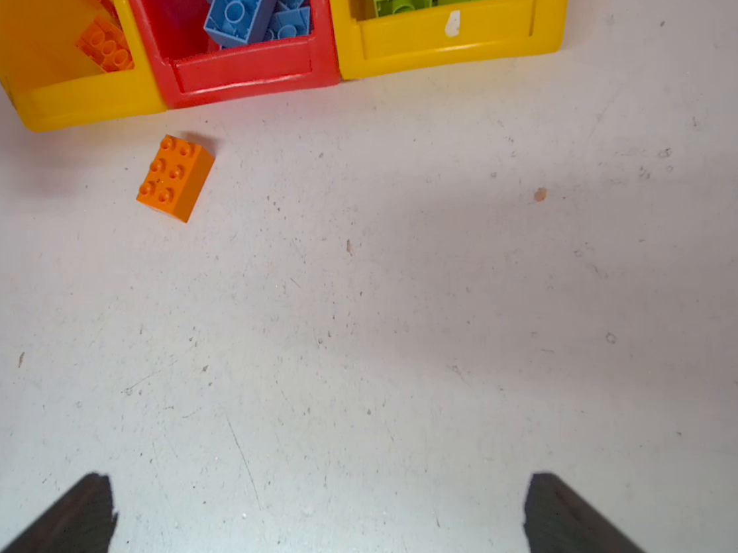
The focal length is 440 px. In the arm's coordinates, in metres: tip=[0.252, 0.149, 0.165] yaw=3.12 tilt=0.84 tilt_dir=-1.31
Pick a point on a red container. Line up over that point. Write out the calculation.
Red container: at (203, 73)
Going straight down, the gripper lands at: (395, 443)
Gap right in the picture ≈ -0.101 m
Gap up in the picture ≈ 0.207 m
Picture right, in the arm's axes = (cos(yaw), sin(yaw)) = (cos(3.12), sin(3.12)) = (-1.000, 0.022)
Picture up, in the arm's axes = (-sin(yaw), cos(yaw)) = (-0.022, -1.000)
Move = gap right * picture right + gap up * picture up = -0.101 * (-1.000, 0.022) + 0.207 * (-0.022, -1.000) = (0.096, -0.209) m
Goal = tip + move = (0.252, 0.149) + (0.096, -0.209) = (0.348, -0.060) m
Length of the move = sqrt(0.096^2 + (-0.209)^2) = 0.230 m
Lined up before the move (within 0.02 m)? 0.230 >= 0.02, so no
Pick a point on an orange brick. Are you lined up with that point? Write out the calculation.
Orange brick: at (181, 165)
Going straight down, the gripper lands at: (395, 443)
Gap right in the picture ≈ -0.126 m
Gap up in the picture ≈ 0.160 m
Picture right, in the arm's axes = (cos(yaw), sin(yaw)) = (cos(3.12), sin(3.12)) = (-1.000, 0.022)
Picture up, in the arm's axes = (-sin(yaw), cos(yaw)) = (-0.022, -1.000)
Move = gap right * picture right + gap up * picture up = -0.126 * (-1.000, 0.022) + 0.160 * (-0.022, -1.000) = (0.122, -0.163) m
Goal = tip + move = (0.252, 0.149) + (0.122, -0.163) = (0.374, -0.014) m
Length of the move = sqrt(0.122^2 + (-0.163)^2) = 0.204 m
Lined up (within 0.02 m)? 0.204 >= 0.02, so no
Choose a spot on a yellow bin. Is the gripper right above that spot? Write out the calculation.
Yellow bin: at (499, 26)
Going straight down, the gripper lands at: (395, 443)
Gap right in the picture ≈ 0.075 m
Gap up in the picture ≈ 0.196 m
Picture right, in the arm's axes = (cos(yaw), sin(yaw)) = (cos(3.12), sin(3.12)) = (-1.000, 0.022)
Picture up, in the arm's axes = (-sin(yaw), cos(yaw)) = (-0.022, -1.000)
Move = gap right * picture right + gap up * picture up = 0.075 * (-1.000, 0.022) + 0.196 * (-0.022, -1.000) = (-0.079, -0.194) m
Goal = tip + move = (0.252, 0.149) + (-0.079, -0.194) = (0.173, -0.045) m
Length of the move = sqrt((-0.079)^2 + (-0.194)^2) = 0.209 m
Lined up (within 0.02 m)? 0.209 >= 0.02, so no
